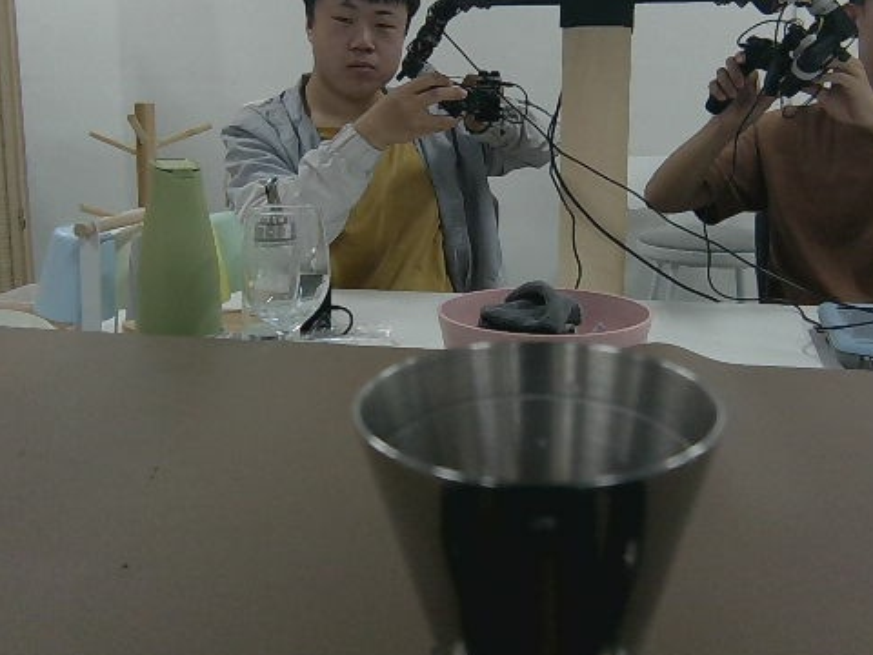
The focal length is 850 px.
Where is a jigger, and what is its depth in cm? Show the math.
Location: (511, 581)
Endpoints: (386, 505), (690, 505)
Size in the image = 690 - 386 = 304 px
True size ≈ 8.6 cm
Distance from the camera = focal length × true size / size in the image = 850 × 8.6 / 304 = 24.0 cm
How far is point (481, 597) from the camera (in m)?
0.229
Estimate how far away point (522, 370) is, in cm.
30.5
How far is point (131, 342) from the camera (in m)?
0.632
